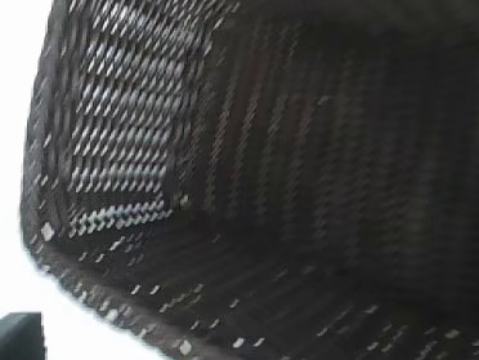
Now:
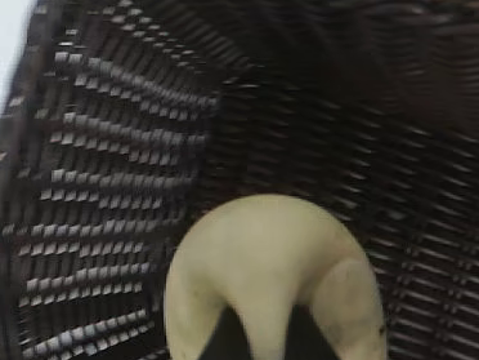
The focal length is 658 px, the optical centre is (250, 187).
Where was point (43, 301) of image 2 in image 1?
[83, 188]
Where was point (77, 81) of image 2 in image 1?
[94, 24]
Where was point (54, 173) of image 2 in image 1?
[83, 91]
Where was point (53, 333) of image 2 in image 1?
[91, 210]
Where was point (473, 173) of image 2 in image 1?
[389, 55]
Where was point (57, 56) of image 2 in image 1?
[77, 3]
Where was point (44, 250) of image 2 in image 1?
[82, 150]
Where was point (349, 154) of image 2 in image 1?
[304, 60]
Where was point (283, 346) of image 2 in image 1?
on the gripper
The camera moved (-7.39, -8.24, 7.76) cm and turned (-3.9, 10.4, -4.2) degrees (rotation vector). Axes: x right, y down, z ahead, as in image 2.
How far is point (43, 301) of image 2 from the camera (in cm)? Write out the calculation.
Match in image 1: (83, 188)
Lens distortion: small
Corrected for the turn = (83, 188) rotated by (3.9, -10.4, 4.2) degrees = (-50, 124)
Disparity in y = 124 - 301 = -177 px
Pixels from centre = 124 - 187 = -63 px
Depth = (focal length * move down - pixels from centre * move ahead) / disparity = (658 * (-8.24) - (-63) * 7.76) / (-177) = (-5421.92 - (-488.88)) / (-177) = -4933.04 / (-177) = 27.9 cm
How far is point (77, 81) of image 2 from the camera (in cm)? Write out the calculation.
Match in image 1: (94, 24)
Lens distortion: small
Corrected for the turn = (94, 24) rotated by (3.9, -10.4, 4.2) degrees = (-29, -53)
Disparity in y = -53 - 81 = -134 px
Pixels from centre = -53 - 187 = -240 px
Depth = (focal length * move down - pixels from centre * move ahead) / disparity = (658 * (-8.24) - (-240) * 7.76) / (-134) = (-5421.92 - (-1862.4)) / (-134) = -3559.52 / (-134) = 26.6 cm
